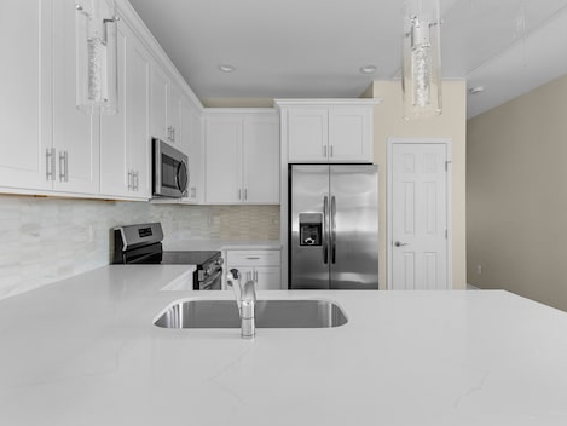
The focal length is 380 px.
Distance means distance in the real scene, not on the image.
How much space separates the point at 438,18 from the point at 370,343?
3.41 feet

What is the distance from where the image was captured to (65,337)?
3.52 ft

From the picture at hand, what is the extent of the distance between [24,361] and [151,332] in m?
0.32

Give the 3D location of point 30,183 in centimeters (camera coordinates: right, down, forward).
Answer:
(-83, -10, 122)

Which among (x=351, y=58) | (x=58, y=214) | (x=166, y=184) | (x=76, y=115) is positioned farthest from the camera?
(x=351, y=58)

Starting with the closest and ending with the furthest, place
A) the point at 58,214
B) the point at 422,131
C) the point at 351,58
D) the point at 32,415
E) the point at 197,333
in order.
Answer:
the point at 32,415
the point at 197,333
the point at 58,214
the point at 351,58
the point at 422,131

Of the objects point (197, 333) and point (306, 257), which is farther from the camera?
point (306, 257)

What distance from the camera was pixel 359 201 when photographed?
3.61 m

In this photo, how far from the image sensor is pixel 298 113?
385cm

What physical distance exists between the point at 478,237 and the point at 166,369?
19.5 feet

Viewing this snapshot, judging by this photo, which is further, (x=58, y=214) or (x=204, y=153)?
(x=204, y=153)

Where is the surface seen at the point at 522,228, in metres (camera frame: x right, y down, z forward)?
(2.97, 0.19, 4.88)

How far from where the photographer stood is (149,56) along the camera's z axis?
8.00 ft

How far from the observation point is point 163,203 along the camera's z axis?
149 inches

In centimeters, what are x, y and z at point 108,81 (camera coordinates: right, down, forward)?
(-50, -37, 106)

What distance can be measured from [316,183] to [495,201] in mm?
3241

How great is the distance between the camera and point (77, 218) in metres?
2.14

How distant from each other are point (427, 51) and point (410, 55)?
0.17ft

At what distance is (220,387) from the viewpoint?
0.77m

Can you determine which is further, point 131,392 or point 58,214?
point 58,214

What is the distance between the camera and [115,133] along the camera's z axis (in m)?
1.93

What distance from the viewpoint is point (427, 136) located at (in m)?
4.03

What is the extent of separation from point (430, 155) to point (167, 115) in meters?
2.68
